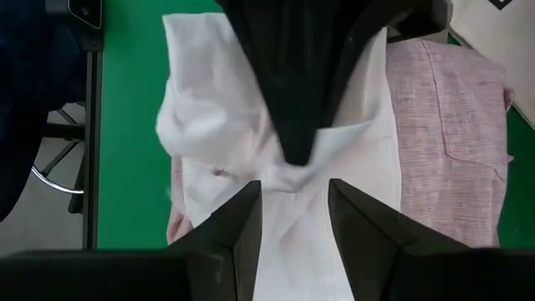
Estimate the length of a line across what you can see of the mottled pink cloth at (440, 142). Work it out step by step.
Real span ≈ 7.1 cm
Endpoints: (399, 142), (506, 142)
Apparent span = 506 - 399 = 107 px
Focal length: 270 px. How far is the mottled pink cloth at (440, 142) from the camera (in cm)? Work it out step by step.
Distance = focal length · real span / apparent span = 270 · 7.1 / 107 = 17.9 cm
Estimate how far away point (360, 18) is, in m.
0.096
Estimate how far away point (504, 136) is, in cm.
17.2
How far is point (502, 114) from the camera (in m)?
0.177
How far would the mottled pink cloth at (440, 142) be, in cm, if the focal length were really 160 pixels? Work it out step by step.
Distance = focal length · real span / apparent span = 160 · 7.1 / 107 = 10.6 cm
